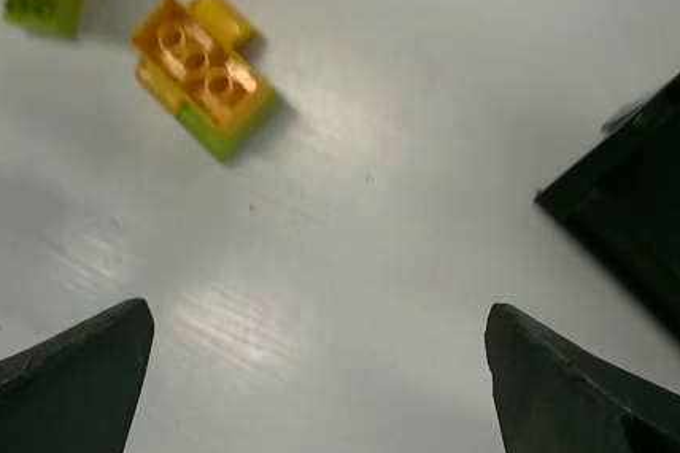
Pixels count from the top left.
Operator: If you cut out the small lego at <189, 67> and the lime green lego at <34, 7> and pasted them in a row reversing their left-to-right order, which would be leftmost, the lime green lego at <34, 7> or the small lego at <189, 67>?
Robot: the small lego
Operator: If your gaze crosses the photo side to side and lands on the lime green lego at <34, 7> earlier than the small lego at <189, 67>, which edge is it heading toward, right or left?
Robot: right
